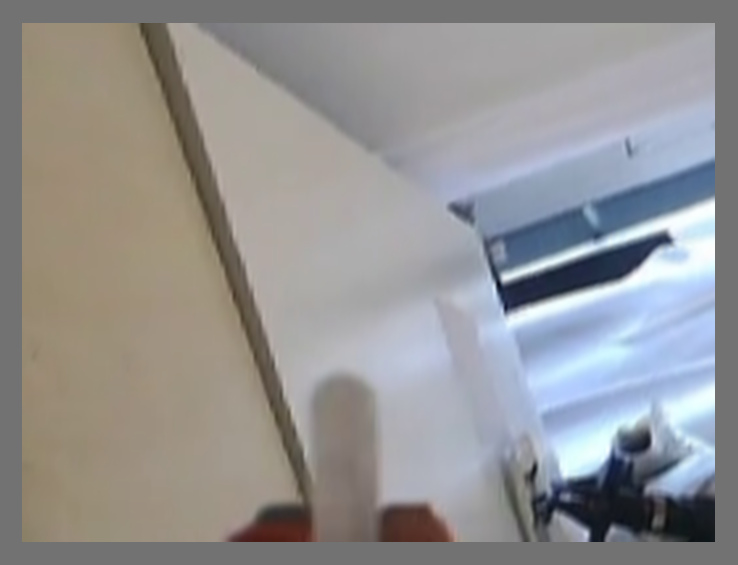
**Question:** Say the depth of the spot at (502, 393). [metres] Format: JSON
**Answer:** {"value_m": 1.90}

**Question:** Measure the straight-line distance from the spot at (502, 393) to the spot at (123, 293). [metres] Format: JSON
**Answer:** {"value_m": 1.21}

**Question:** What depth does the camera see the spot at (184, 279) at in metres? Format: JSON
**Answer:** {"value_m": 0.85}

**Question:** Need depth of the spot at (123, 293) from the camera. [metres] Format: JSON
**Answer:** {"value_m": 0.75}

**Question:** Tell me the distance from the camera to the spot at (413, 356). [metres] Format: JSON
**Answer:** {"value_m": 1.40}

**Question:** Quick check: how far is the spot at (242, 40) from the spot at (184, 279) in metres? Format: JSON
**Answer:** {"value_m": 0.44}

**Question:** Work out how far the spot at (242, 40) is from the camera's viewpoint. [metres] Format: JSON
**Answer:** {"value_m": 1.23}

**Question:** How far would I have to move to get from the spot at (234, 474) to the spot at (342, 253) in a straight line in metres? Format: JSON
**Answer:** {"value_m": 0.49}

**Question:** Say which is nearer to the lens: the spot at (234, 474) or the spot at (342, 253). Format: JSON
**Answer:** {"value": "spot at (234, 474)"}

